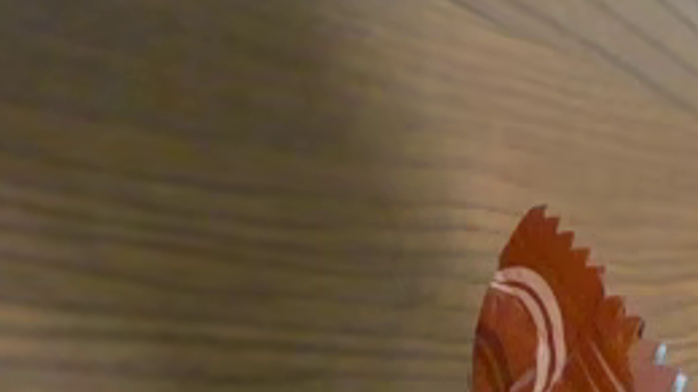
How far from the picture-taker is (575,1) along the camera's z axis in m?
0.305

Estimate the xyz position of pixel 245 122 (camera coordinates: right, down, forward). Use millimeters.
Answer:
(-24, -18, 230)

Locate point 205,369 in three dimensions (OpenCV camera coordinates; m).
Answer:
(-0.033, 0.042, 0.219)

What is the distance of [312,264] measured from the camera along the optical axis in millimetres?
237

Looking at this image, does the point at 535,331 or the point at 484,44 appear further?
the point at 484,44

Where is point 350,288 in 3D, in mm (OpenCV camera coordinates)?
(1, 26, 243)

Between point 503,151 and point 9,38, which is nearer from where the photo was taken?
point 9,38

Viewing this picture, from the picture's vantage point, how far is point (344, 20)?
0.249m

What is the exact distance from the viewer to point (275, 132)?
0.235 meters

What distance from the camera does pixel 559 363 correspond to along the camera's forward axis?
0.086 meters

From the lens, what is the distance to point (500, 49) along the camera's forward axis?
282 mm

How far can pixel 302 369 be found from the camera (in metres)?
0.233

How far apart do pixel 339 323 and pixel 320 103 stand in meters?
0.059

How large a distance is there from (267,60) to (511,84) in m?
0.088

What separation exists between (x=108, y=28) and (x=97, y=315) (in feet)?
0.210

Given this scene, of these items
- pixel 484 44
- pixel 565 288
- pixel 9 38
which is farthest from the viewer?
pixel 484 44

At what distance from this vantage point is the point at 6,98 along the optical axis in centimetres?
20.0

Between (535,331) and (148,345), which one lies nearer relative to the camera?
(535,331)

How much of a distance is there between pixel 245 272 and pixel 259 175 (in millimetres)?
25

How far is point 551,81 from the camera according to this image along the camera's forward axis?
11.64 inches

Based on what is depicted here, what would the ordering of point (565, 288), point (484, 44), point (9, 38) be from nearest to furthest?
point (565, 288) → point (9, 38) → point (484, 44)

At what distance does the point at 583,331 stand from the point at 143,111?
0.494 ft

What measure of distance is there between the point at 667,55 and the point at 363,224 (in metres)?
0.164
